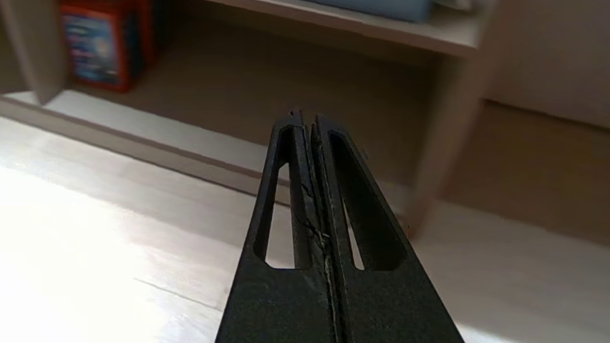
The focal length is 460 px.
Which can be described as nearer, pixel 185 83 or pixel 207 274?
pixel 207 274

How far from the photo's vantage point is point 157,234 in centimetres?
88.1

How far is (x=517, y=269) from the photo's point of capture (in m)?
0.861

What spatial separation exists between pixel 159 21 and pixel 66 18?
219 mm

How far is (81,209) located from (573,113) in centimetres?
112.3

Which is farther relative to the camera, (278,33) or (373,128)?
(278,33)

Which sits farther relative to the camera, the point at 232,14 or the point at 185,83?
the point at 232,14

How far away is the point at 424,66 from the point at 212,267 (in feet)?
2.228

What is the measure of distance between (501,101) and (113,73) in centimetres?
91.5

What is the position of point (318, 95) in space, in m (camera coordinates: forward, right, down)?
(1.031, 0.030, -0.171)

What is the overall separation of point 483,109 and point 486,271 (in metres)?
0.436

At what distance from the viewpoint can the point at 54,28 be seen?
90.3 centimetres

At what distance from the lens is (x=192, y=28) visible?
3.808ft

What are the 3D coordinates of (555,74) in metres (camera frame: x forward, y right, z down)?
(1.074, 0.567, -0.221)

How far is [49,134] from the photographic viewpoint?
100.6 centimetres

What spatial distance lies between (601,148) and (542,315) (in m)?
0.470

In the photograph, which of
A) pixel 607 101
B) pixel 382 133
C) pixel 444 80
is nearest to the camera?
pixel 444 80

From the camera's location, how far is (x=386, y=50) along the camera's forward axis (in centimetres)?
112.2

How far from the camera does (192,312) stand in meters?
0.786

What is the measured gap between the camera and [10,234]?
84.0 cm

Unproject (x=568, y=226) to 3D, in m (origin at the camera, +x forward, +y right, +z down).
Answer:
(0.930, 0.504, 0.104)

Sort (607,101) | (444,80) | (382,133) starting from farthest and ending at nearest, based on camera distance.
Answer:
1. (607,101)
2. (382,133)
3. (444,80)

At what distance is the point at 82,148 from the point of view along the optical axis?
990 mm
